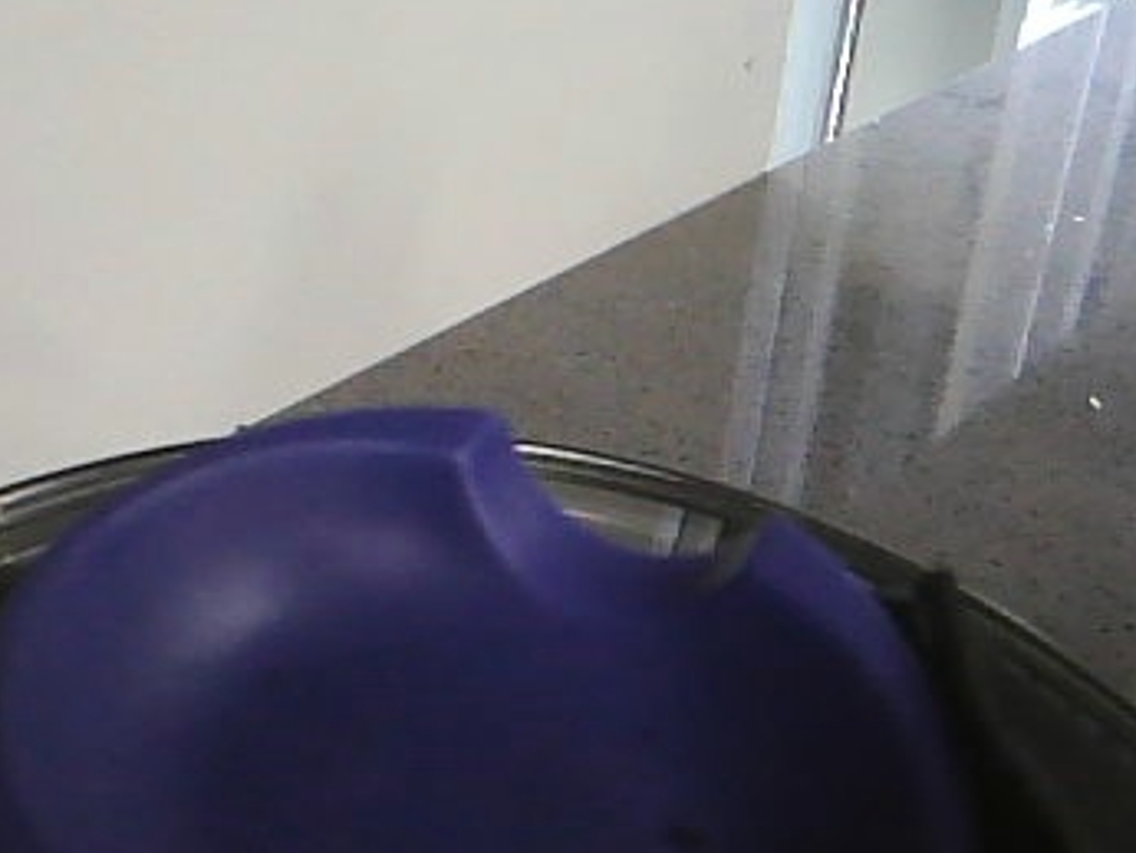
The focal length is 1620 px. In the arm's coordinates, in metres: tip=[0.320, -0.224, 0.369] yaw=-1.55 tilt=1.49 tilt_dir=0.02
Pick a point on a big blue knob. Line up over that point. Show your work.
Big blue knob: at (459, 795)
Spot straight below the gripper: (453, 695)
Offset right in the image ≈ 0.000 m
Offset up in the image ≈ -0.023 m
Image right, in the arm's axes = (cos(yaw), sin(yaw)) = (cos(-1.55), sin(-1.55)) = (0.021, -1.000)
Image up, in the arm's axes = (-sin(yaw), cos(yaw)) = (1.000, 0.021)
Move = offset right × image right + offset up × image up = 0.000 × (0.021, -1.000) + (-0.023) × (1.000, 0.021) = (-0.023, 0.000) m
Target = tip + move = (0.320, -0.224) + (-0.023, 0.000) = (0.297, -0.224) m
Distance to move = √((-0.023)² + 0.000²) = 0.023 m
Lined up before the move (within 0.02 m)? 0.023 ≥ 0.02, so no
